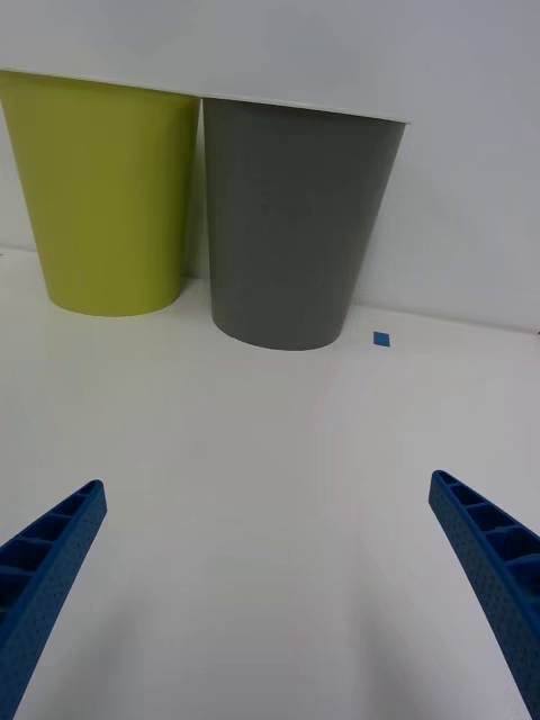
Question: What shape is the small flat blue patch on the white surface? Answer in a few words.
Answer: Roughly square

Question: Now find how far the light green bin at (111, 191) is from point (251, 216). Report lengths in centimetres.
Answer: approximately 14.8 cm

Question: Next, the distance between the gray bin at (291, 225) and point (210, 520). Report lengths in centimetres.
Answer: approximately 26.4 cm

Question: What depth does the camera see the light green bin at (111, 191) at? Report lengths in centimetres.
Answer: approximately 44.0 cm

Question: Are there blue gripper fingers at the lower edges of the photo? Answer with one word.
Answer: Yes

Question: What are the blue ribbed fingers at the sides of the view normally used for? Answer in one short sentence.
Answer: They are used to grip and hold objects.

